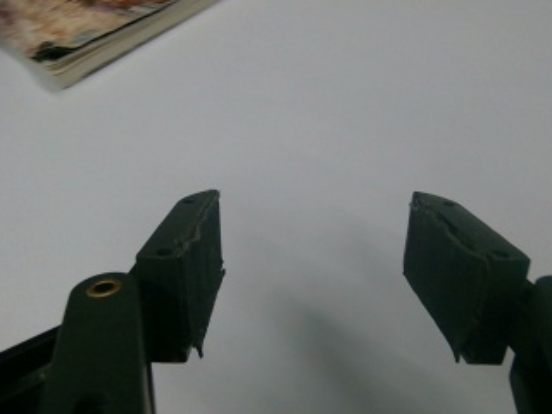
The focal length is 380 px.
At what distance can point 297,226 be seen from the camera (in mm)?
161

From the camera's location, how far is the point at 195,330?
7.8 cm

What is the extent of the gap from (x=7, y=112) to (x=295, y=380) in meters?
0.240

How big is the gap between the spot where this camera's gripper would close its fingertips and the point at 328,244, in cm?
4.4

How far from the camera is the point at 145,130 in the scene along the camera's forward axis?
21.2cm

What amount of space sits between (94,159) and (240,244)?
10.2cm

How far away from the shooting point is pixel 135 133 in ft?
0.693

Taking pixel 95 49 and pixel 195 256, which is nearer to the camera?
pixel 195 256

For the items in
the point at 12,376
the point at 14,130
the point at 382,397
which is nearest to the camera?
the point at 12,376

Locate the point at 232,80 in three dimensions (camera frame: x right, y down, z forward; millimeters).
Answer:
(-27, -78, 231)

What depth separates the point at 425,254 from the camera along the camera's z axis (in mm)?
89

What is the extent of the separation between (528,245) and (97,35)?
0.286 meters

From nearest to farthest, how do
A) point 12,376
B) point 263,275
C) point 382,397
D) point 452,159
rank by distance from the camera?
1. point 12,376
2. point 382,397
3. point 263,275
4. point 452,159

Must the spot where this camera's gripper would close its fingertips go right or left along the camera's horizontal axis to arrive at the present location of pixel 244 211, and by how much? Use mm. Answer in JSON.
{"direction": "left", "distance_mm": 26}

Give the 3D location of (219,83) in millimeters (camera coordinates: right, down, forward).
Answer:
(-34, -75, 230)

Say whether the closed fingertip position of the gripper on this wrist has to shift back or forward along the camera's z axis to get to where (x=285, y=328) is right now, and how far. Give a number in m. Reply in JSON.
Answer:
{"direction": "forward", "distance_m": 0.023}

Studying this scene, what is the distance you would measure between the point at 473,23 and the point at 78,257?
266 millimetres

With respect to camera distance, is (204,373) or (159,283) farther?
(204,373)

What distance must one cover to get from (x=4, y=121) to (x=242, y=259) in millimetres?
189

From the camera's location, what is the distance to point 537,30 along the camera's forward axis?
22.5cm

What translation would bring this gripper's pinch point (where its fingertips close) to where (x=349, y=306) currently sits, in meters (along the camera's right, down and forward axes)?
(0.016, 0.030, 0.026)

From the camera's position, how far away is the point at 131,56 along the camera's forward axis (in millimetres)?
263

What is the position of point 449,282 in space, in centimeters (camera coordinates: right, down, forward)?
(3.7, 1.6, 7.8)

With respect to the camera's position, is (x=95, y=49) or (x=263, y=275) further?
(x=95, y=49)

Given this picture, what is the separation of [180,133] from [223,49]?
0.272 ft

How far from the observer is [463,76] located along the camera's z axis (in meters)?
0.207

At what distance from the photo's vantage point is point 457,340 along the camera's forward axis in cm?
7.4
